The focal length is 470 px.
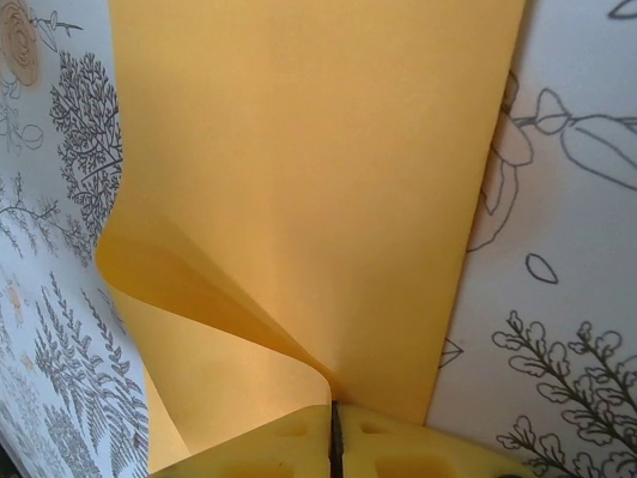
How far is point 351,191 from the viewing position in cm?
7.5

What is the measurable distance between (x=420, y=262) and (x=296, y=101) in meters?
0.033

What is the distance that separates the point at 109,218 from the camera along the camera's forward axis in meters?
0.134

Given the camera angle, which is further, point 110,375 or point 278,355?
point 110,375

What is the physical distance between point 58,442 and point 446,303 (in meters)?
0.285

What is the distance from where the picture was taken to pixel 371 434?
75mm

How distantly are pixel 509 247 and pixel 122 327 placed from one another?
135mm

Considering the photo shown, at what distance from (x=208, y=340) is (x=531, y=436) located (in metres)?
0.079

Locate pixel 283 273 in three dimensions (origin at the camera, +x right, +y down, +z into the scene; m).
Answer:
(-0.007, 0.007, 0.091)

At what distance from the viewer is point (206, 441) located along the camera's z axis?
13.1 centimetres

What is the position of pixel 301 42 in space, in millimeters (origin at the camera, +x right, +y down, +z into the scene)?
(-3, -31, 74)

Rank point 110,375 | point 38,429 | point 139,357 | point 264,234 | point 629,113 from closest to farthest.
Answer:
point 629,113 < point 264,234 < point 139,357 < point 110,375 < point 38,429

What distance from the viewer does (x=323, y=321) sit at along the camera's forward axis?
3.42 inches

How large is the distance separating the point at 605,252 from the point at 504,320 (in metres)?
0.016

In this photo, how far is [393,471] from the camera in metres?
0.070

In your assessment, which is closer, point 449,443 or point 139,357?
point 449,443

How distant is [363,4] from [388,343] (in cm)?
5.2

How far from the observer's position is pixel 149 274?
0.426 feet

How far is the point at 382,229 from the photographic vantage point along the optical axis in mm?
73

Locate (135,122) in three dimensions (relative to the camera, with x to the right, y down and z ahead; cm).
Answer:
(-4.3, -2.8, 11.3)

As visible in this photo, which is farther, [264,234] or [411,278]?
[264,234]

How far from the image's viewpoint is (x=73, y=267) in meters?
0.172

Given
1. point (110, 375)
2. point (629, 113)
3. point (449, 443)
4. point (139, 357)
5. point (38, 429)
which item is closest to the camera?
point (629, 113)
